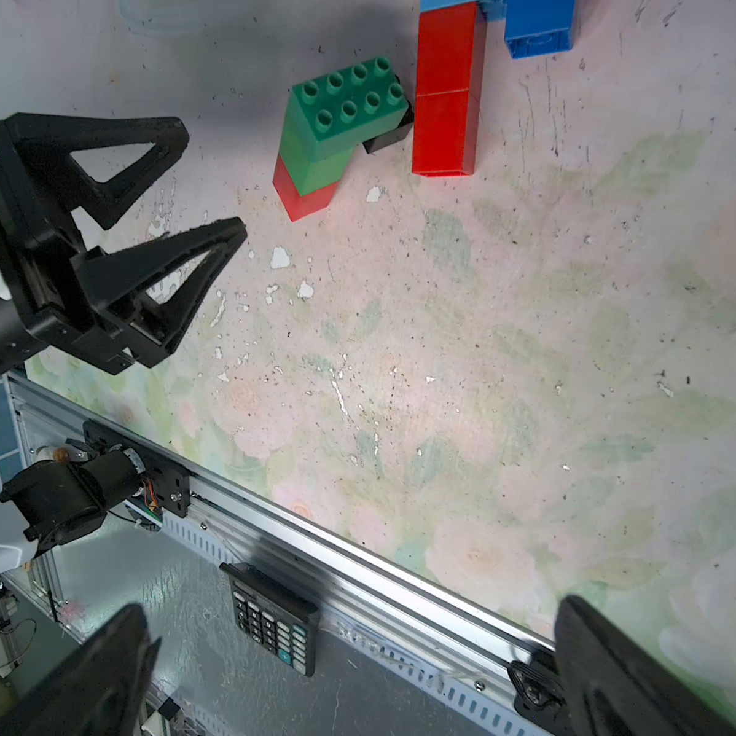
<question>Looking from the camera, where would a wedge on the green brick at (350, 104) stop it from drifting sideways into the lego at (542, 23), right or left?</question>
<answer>Right.</answer>
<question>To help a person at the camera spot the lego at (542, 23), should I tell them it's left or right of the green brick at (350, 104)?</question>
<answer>Right.</answer>
